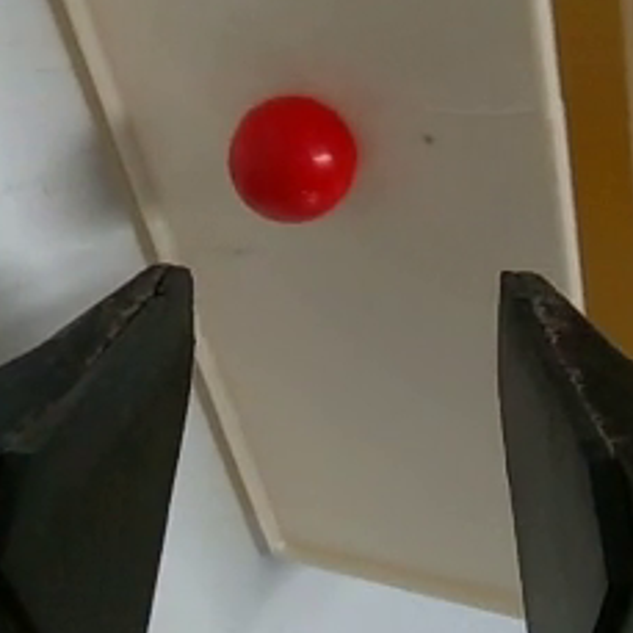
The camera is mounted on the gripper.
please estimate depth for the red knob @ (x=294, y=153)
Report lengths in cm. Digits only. 15.9
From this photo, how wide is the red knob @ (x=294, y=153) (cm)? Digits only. 1.9
